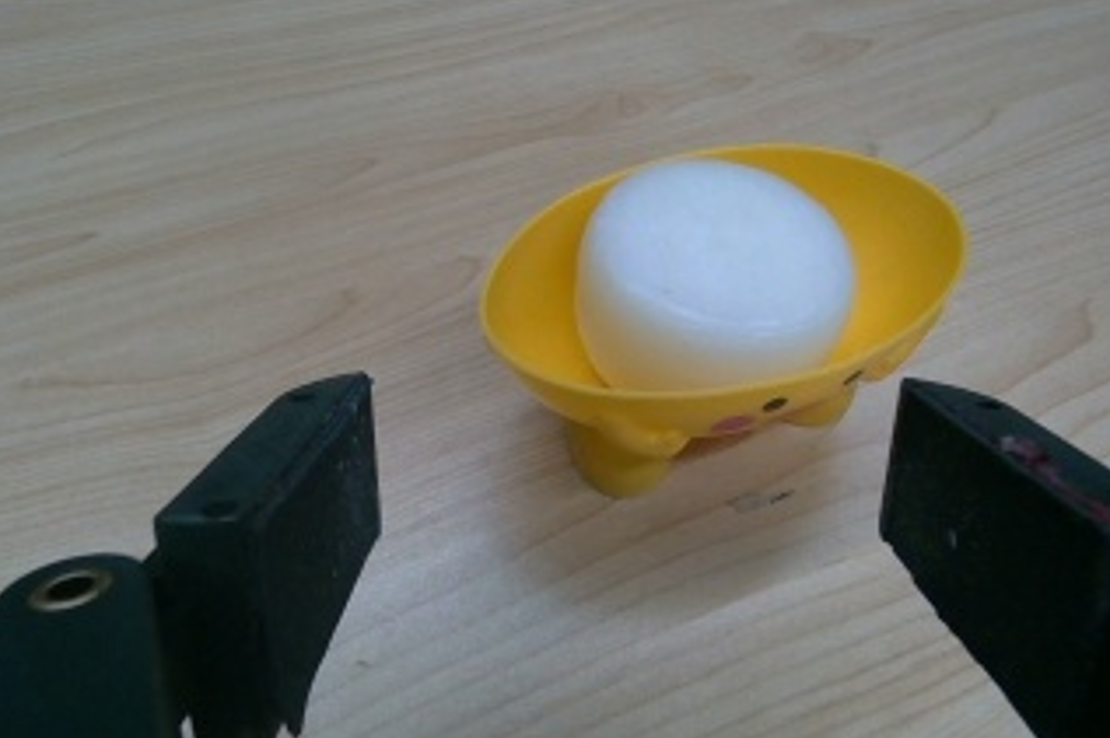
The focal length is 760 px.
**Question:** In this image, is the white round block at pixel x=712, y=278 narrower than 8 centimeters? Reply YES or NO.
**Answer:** YES.

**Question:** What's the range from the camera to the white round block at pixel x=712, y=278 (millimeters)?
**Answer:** 168 millimeters.

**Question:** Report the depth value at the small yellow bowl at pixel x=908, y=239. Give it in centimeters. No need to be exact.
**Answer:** 20 centimeters.

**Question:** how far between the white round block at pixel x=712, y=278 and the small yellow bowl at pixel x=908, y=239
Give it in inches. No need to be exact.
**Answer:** 3 inches.

